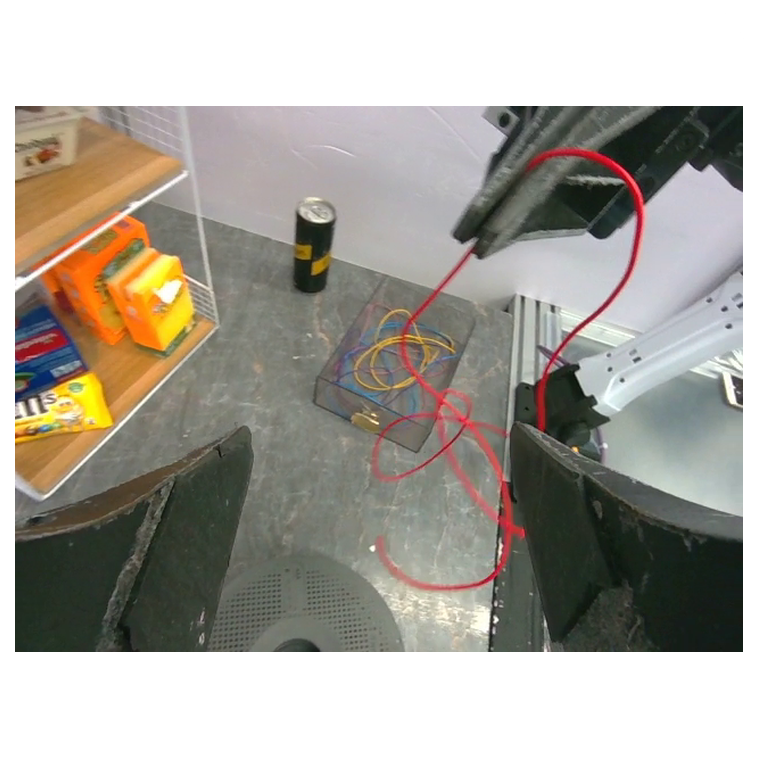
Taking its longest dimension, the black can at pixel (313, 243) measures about 15 centimetres.
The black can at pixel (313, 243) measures 5 centimetres across.
